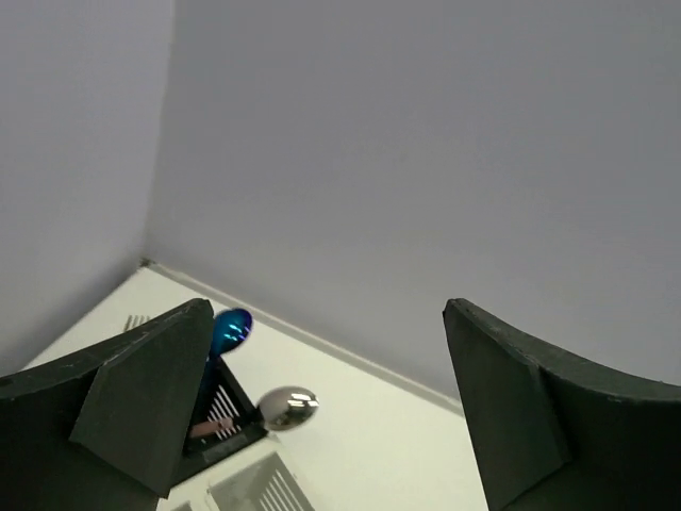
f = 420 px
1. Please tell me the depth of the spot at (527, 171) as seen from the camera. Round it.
21 inches
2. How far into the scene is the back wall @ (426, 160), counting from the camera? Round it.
22 inches
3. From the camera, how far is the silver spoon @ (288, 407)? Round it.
17 inches
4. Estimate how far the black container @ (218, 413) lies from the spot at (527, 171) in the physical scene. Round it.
19 inches
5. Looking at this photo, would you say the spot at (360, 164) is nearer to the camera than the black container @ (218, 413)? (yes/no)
No
